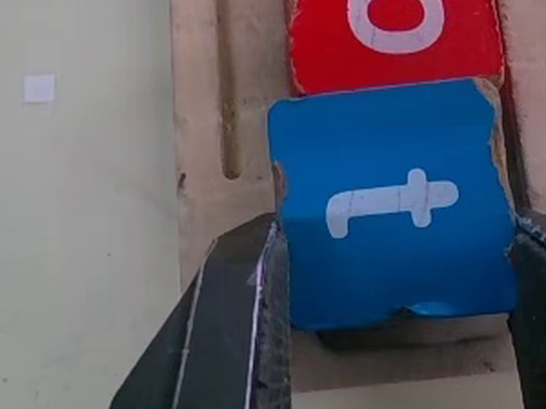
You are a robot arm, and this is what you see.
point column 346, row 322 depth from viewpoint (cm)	9.1
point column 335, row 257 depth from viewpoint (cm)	9.2
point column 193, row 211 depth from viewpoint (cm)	10.8
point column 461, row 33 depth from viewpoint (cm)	10.1
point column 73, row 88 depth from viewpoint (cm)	11.7
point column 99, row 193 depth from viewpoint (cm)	11.3
